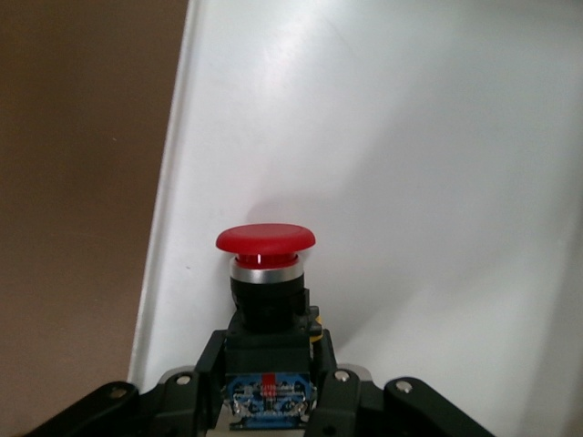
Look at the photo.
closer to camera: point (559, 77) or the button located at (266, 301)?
The nearer one is the button located at (266, 301).
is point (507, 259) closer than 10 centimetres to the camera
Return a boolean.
False
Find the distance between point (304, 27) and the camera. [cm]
Approximately 15.4 centimetres.
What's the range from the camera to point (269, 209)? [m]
0.163 metres, roughly.
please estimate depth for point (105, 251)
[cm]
About 31.3 centimetres.
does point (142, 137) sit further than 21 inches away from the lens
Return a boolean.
False
